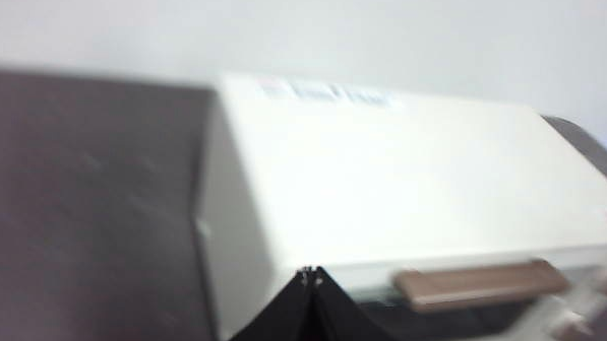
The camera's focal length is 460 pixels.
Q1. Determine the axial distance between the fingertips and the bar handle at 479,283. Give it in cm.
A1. 16.2

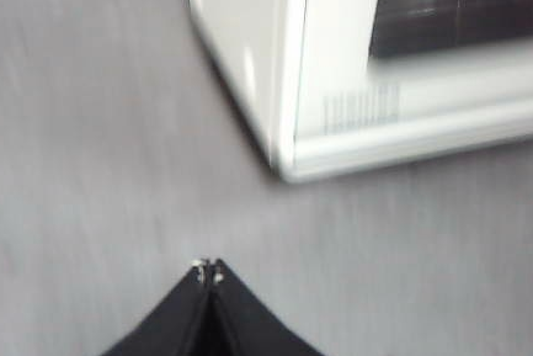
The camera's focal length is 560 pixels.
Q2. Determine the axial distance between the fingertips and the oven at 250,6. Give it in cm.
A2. 17.8

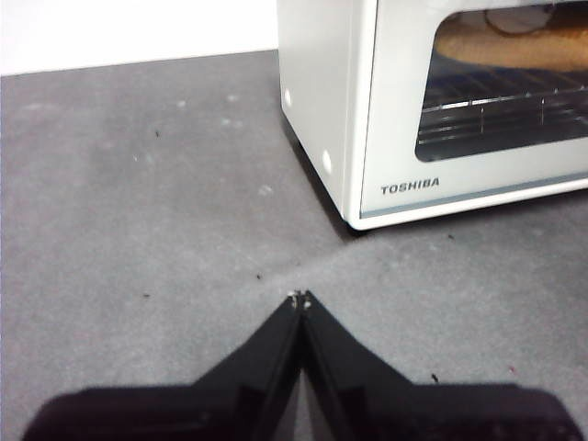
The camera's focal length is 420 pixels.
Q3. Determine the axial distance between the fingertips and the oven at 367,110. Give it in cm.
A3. 12.5

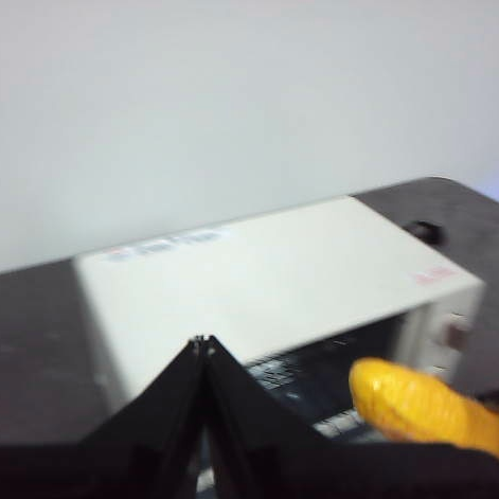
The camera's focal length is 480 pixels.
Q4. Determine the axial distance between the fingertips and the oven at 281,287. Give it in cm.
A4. 31.4

